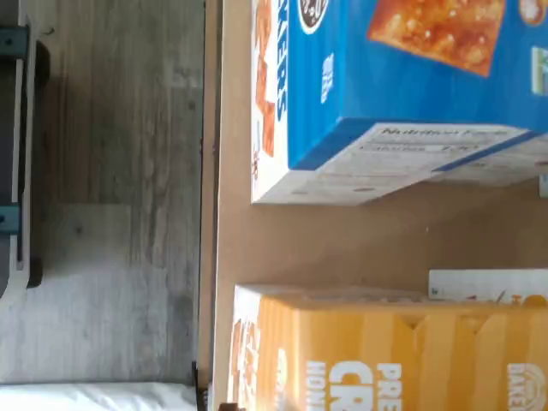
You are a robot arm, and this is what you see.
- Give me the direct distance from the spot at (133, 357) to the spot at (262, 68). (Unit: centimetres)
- Around 84.8 cm.
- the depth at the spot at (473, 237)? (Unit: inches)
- Around 14.2 in.
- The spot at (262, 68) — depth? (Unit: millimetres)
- Around 285 mm.
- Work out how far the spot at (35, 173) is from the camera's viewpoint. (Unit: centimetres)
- Around 100.8 cm.
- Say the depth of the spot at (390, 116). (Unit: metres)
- Around 0.136 m.
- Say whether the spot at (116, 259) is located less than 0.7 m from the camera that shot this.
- No.
